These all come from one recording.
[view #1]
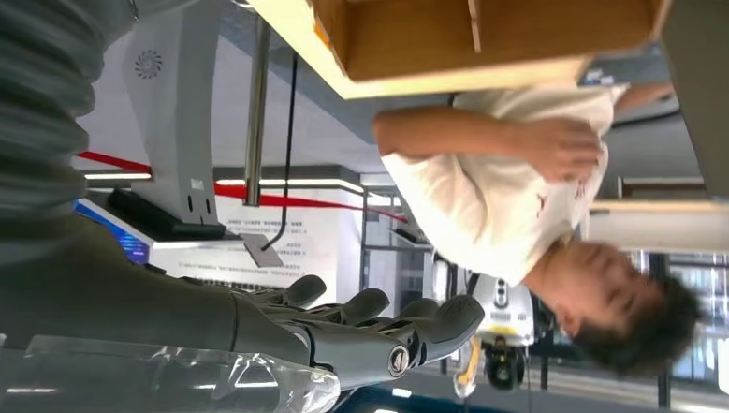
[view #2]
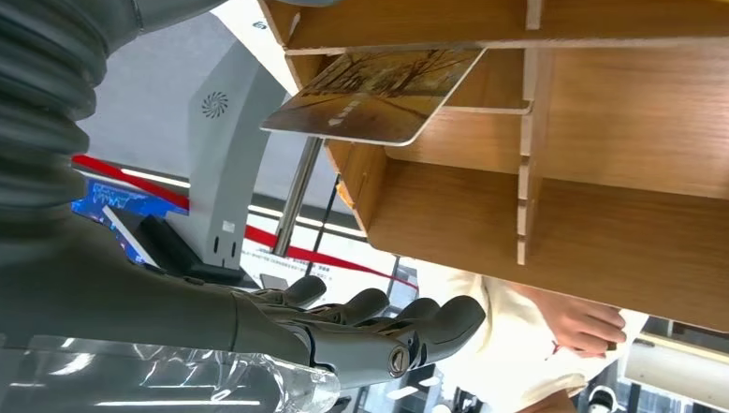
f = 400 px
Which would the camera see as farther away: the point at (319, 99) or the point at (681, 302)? the point at (681, 302)
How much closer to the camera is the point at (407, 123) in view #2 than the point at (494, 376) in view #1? 1815 mm
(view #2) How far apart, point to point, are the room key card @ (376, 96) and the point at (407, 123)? 22 mm
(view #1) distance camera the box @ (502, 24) 265 mm
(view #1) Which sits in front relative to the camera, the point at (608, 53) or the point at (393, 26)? the point at (608, 53)
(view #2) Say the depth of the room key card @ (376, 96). 126 mm
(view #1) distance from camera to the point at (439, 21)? 282 mm
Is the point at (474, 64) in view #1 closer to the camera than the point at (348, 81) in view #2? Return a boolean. false
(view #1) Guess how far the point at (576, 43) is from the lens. 247 mm
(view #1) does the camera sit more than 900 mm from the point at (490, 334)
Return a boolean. true
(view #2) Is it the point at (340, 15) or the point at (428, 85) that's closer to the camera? the point at (428, 85)
